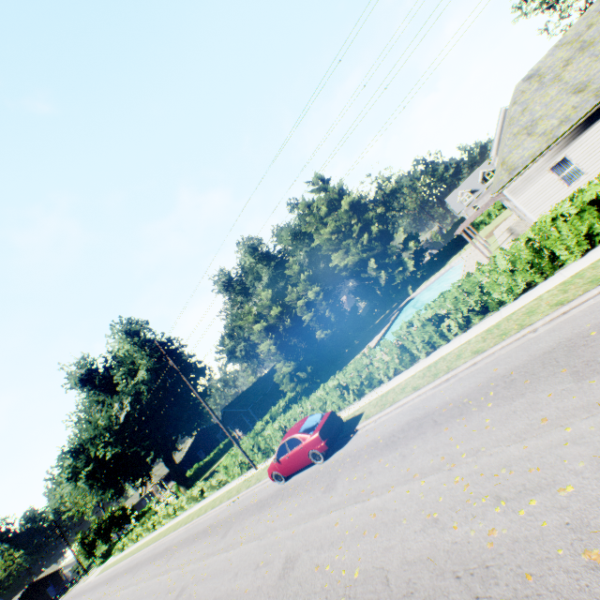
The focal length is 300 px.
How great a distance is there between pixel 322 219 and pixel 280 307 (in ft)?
63.6

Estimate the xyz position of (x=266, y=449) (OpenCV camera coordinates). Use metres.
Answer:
(-2.33, 10.49, 21.05)

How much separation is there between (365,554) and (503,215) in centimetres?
4638

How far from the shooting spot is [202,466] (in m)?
55.1

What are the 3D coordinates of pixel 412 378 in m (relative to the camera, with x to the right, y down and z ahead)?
(4.76, 3.30, 12.65)

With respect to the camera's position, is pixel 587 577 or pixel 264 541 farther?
pixel 264 541

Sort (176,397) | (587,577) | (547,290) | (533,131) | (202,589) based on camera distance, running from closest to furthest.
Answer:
(587,577) < (547,290) < (202,589) < (533,131) < (176,397)

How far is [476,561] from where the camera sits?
4344 millimetres

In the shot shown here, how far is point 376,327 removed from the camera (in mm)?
42281

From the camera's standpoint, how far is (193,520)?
2284cm

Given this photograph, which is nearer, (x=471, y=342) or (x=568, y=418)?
(x=568, y=418)

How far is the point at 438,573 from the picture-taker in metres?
4.63

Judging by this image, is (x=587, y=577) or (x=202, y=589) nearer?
(x=587, y=577)

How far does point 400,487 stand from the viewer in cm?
716

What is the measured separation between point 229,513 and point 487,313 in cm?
1736

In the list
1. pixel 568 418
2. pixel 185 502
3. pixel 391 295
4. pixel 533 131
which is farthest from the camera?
pixel 391 295

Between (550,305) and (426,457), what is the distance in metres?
5.92

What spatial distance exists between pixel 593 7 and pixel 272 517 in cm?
3197

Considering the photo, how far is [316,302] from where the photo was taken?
45094 mm

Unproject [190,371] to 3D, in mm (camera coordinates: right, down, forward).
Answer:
(-17213, 11303, 47281)

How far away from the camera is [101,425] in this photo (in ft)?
109

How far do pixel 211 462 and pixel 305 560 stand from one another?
2084 inches

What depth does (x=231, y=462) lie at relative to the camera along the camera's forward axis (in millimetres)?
23781
